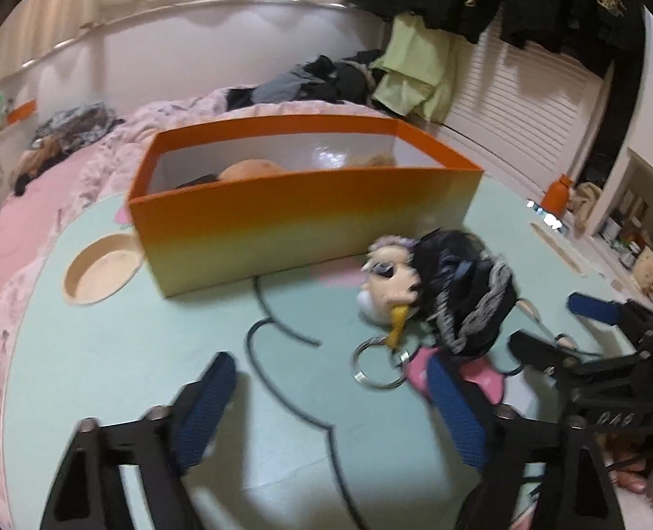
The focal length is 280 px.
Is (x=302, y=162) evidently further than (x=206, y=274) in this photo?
Yes

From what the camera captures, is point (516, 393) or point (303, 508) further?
point (516, 393)

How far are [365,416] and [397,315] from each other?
0.05 meters

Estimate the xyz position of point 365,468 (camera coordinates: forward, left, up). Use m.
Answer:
(0.094, -0.016, -0.086)

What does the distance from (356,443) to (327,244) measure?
11.3 centimetres

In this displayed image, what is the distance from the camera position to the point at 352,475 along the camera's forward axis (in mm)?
91

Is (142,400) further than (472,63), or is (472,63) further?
(472,63)

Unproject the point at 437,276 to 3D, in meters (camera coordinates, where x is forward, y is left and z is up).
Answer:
(0.130, -0.056, -0.006)

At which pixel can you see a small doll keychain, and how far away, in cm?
(387, 280), 13.1 cm

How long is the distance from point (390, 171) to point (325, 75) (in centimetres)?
110.6

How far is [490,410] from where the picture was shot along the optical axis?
65 millimetres

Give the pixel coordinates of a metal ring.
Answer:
[379,365]

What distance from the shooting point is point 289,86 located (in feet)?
2.86

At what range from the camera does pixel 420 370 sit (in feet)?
0.42

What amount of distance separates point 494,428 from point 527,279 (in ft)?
0.63

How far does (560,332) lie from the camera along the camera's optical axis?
0.507 feet

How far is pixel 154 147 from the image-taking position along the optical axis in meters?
0.16

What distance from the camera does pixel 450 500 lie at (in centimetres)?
8.0

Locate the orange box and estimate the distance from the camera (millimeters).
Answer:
(304,225), 151 millimeters

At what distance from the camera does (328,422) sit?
0.356 ft
